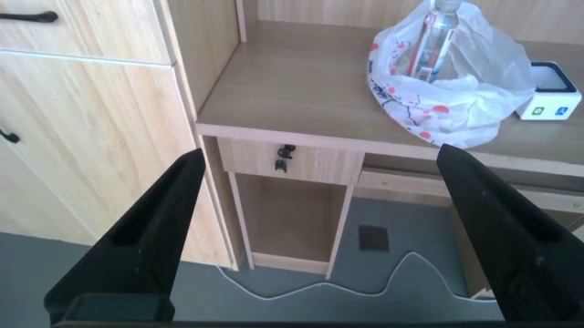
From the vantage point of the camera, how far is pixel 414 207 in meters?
1.19

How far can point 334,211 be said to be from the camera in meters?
0.90

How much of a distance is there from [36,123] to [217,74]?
363mm

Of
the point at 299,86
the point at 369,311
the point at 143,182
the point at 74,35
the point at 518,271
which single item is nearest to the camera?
the point at 518,271

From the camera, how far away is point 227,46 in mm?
648

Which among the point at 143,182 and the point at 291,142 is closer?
the point at 291,142

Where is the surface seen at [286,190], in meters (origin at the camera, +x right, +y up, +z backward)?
(-0.023, -0.070, -1.082)

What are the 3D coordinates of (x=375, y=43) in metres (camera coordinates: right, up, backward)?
(0.162, 0.250, -0.583)

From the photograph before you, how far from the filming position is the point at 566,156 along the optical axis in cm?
50.8

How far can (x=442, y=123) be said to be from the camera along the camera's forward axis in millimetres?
501

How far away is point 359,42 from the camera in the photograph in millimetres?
734

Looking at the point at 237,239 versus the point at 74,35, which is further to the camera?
the point at 237,239

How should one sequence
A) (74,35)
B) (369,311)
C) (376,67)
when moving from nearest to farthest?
(74,35)
(376,67)
(369,311)

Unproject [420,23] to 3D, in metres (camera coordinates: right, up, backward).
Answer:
(0.243, 0.284, -0.569)

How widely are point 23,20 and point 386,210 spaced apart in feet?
3.68

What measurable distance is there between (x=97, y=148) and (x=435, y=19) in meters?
0.68

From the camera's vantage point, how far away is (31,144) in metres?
0.63

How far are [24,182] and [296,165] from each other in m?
0.70

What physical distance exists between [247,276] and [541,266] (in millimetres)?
1015

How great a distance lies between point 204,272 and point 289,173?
595 mm

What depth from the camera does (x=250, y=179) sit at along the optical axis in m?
0.80

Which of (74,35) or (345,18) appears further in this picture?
(345,18)

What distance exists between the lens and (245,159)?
0.60 m
